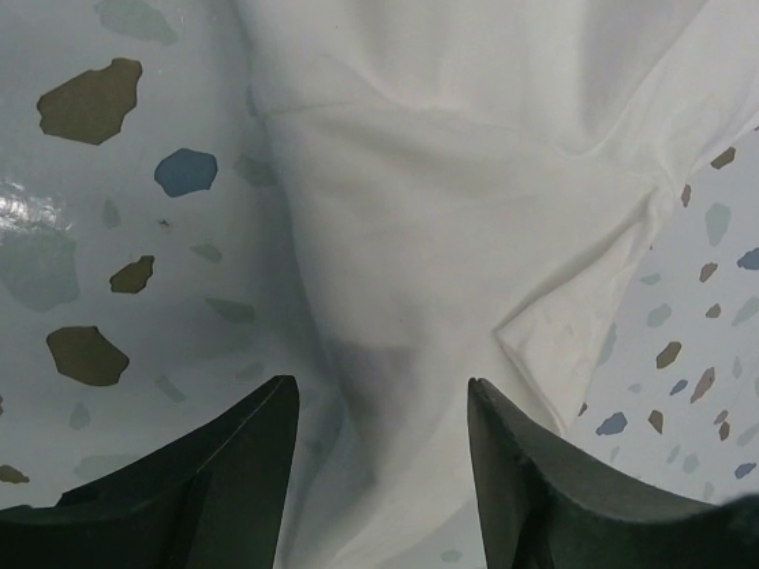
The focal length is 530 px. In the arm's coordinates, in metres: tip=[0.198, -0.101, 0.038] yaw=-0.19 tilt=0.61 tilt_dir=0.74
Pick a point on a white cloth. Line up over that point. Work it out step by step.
White cloth: pixel (490, 133)
Where the gripper would land: (346, 342)
Gap right in the image ≈ 0.050 m
Gap up in the image ≈ 0.066 m
Image right, in the arm's axes = (cos(yaw), sin(yaw)) = (cos(-0.19), sin(-0.19)) = (0.982, -0.189)
Image up, in the arm's axes = (-sin(yaw), cos(yaw)) = (0.189, 0.982)
Move = gap right × image right + gap up × image up = 0.050 × (0.982, -0.189) + 0.066 × (0.189, 0.982) = (0.062, 0.055) m
Goal = tip + move = (0.198, -0.101) + (0.062, 0.055) = (0.260, -0.046) m
Length of the move = √(0.062² + 0.055²) = 0.083 m
Already lined up (within 0.02 m)? 0.083 ≥ 0.02, so no
